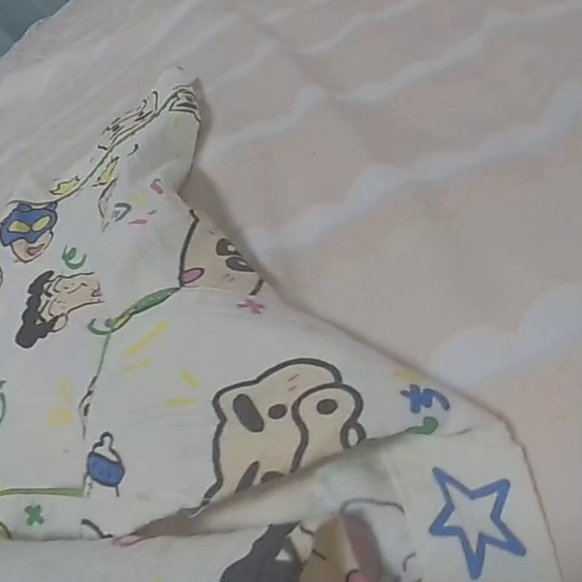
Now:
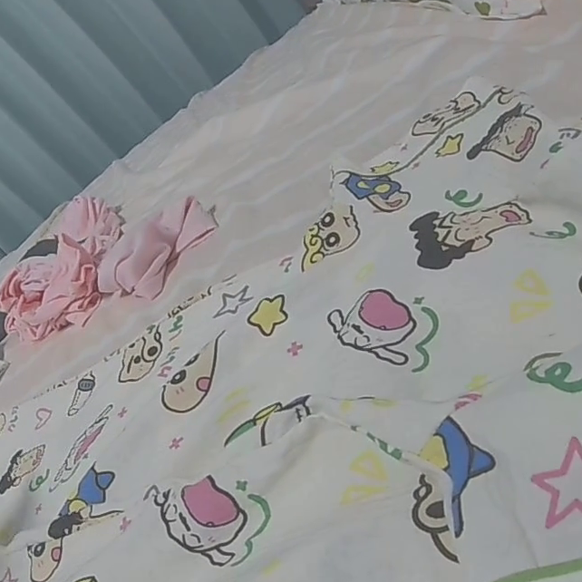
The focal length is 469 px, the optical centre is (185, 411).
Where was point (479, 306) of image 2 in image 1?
[33, 402]
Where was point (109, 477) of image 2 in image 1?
out of view
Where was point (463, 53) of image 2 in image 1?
[203, 22]
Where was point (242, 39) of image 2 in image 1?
out of view
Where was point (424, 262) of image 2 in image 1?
[20, 337]
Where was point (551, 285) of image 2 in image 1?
[73, 396]
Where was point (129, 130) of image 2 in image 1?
out of view
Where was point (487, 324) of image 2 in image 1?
[28, 426]
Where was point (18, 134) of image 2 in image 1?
out of view
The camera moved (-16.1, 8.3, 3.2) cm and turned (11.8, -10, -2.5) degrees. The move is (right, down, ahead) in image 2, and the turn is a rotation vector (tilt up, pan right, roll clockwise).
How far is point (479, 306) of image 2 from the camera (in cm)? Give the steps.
In image 1: (33, 402)
Lens distortion: too large to triangulate
Estimated depth ≈ 18.0 cm
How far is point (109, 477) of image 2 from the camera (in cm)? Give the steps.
In image 1: out of view, so can't triangulate
Estimated depth ≈ 26.6 cm
